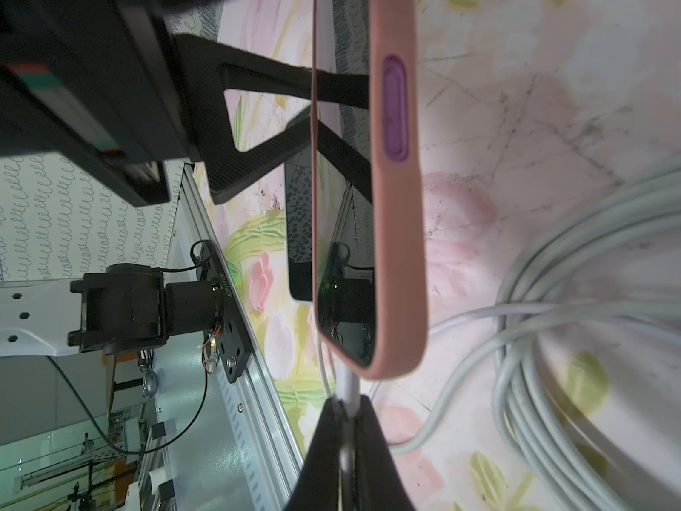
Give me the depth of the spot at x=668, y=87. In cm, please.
Approximately 9.3 cm.
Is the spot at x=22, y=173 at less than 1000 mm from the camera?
yes
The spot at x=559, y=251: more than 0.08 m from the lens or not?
yes
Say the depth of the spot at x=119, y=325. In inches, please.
Its depth is about 12.0 in.
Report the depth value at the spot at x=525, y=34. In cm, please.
That's 12.4 cm.
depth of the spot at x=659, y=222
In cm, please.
9.0 cm or so.
